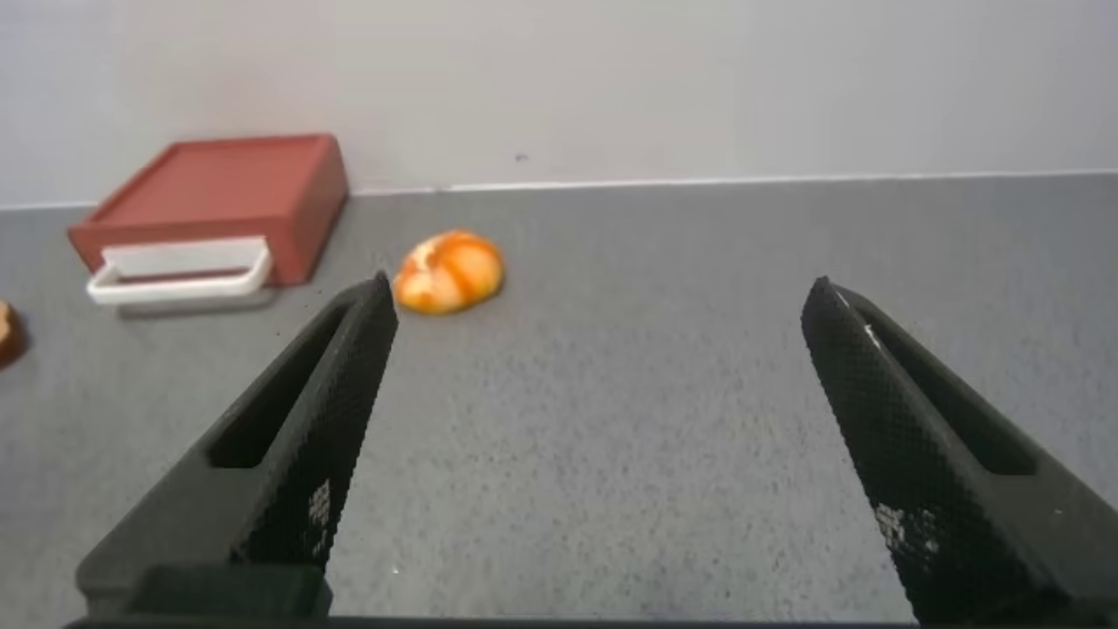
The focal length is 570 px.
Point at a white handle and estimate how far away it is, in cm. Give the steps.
Location: (203, 255)
Opposite edges: (92, 277), (271, 265)
Apparent size = √((271 − 92)² + (277 − 265)²) = 179 px
Actual size ≈ 15.7 cm
Distance from the camera = focal length × actual size ÷ apparent size = 570 × 15.7 ÷ 179 = 50.0 cm
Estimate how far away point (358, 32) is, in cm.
62.3
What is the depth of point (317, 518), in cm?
8.6
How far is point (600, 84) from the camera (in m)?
0.666
